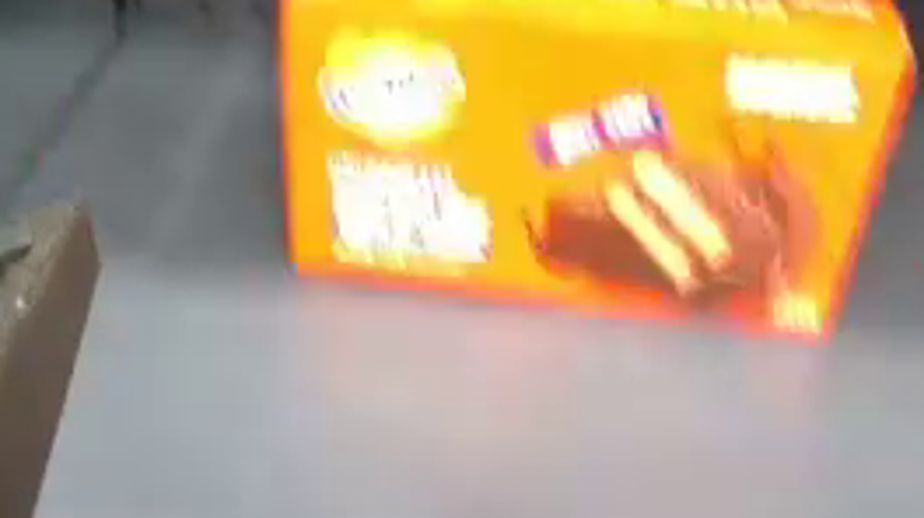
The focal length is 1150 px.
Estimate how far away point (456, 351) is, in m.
0.367
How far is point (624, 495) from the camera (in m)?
0.323
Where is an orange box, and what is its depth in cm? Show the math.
Location: (593, 131)
Edges: (282, 88), (883, 161)
Span in the image = sqrt((883 - 282)^2 + (161 - 88)^2) = 605 px
Actual span ≈ 19.0 cm
Distance = focal length * actual span / span in the image = 1150 * 19.0 / 605 = 36.1 cm
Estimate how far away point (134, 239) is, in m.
0.401
